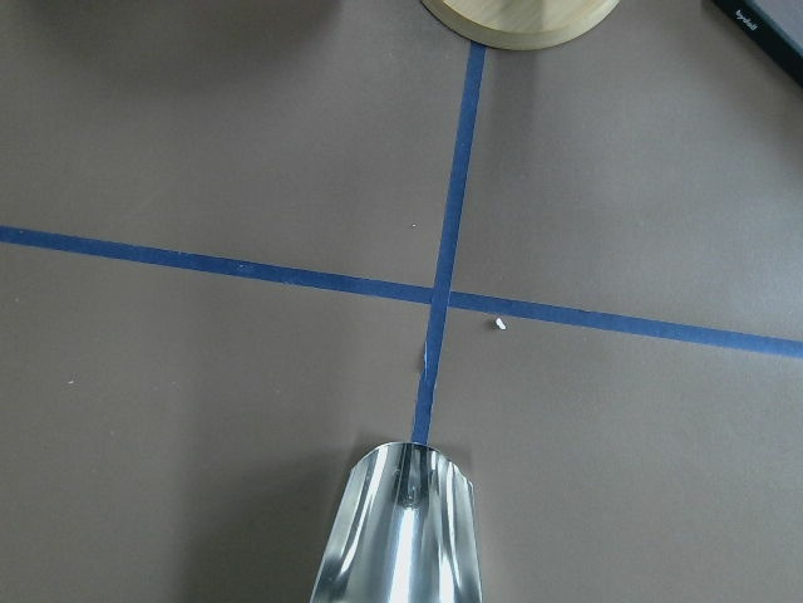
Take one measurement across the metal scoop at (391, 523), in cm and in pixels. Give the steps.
Actual span ≈ 8.1 cm
Edge pixels: (334, 523), (473, 523)
Apparent span = 473 − 334 = 139 px
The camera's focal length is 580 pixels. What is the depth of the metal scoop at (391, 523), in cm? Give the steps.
Distance from the camera = focal length × actual span / apparent span = 580 × 8.1 / 139 = 33.8 cm
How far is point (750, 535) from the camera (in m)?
0.350
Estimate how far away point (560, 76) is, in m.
0.357
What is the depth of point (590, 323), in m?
0.353
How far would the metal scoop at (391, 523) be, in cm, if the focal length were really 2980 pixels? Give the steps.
Distance from the camera = focal length × actual span / apparent span = 2980 × 8.1 / 139 = 173.7 cm
